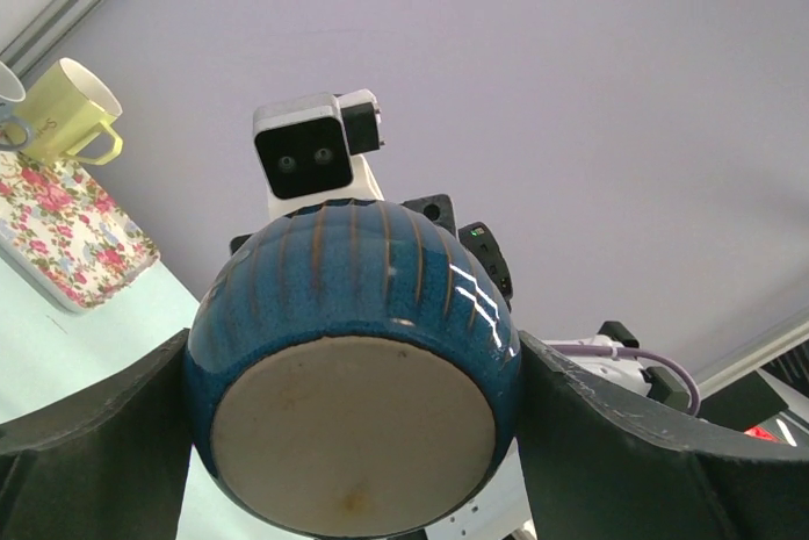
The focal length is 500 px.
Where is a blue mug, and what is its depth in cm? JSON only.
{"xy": [354, 382], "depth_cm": 10.2}
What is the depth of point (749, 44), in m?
0.70
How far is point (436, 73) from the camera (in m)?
0.70
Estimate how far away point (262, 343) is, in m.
0.10
